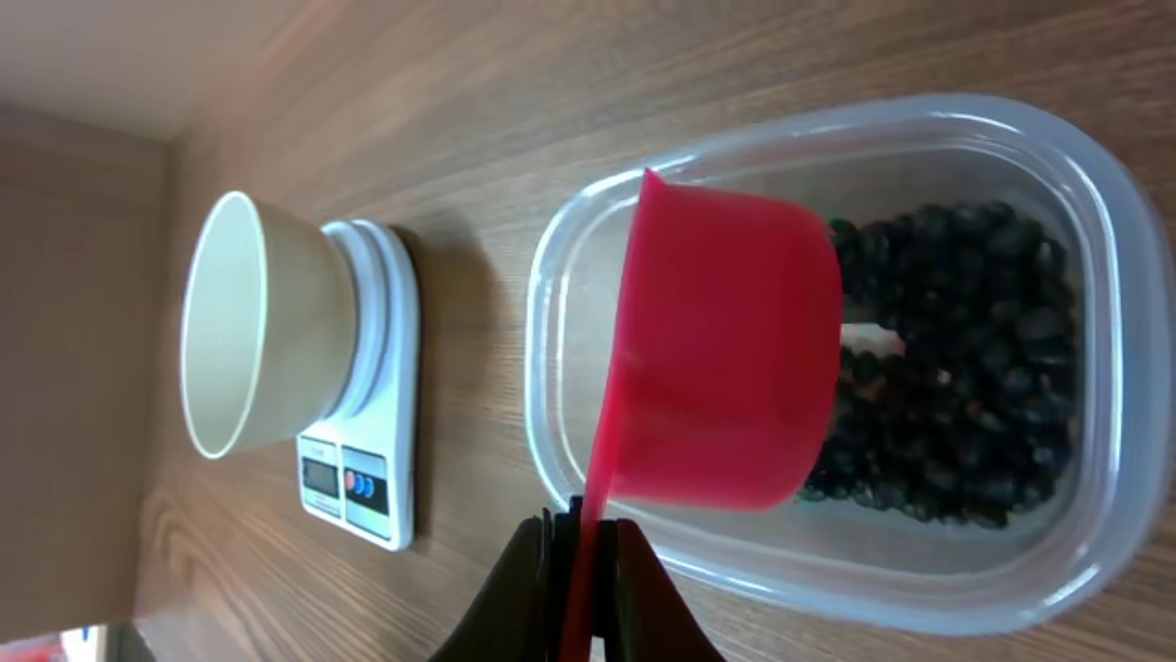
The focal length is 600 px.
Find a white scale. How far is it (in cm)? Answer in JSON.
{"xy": [353, 444], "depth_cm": 40.8}
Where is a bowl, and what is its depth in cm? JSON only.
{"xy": [1015, 144], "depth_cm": 11.9}
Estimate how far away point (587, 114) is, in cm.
30.6
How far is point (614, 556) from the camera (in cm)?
8.0
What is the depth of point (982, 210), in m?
0.152
